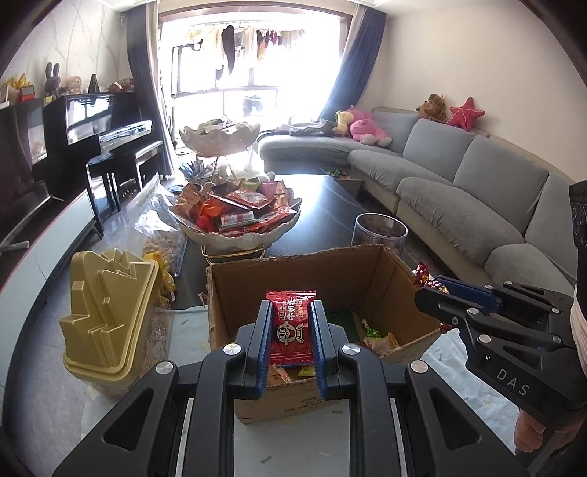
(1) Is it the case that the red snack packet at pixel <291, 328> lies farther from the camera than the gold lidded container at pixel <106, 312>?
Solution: No.
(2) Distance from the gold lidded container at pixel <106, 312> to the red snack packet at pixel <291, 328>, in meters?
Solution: I'd say 0.23 meters.
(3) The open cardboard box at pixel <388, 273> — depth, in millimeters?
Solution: 289 millimeters or so.
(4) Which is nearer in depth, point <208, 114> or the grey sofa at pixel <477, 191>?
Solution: The grey sofa at pixel <477, 191> is in front.
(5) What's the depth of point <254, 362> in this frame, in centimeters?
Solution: 7 centimeters or so.
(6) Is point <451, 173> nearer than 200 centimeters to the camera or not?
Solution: Yes.
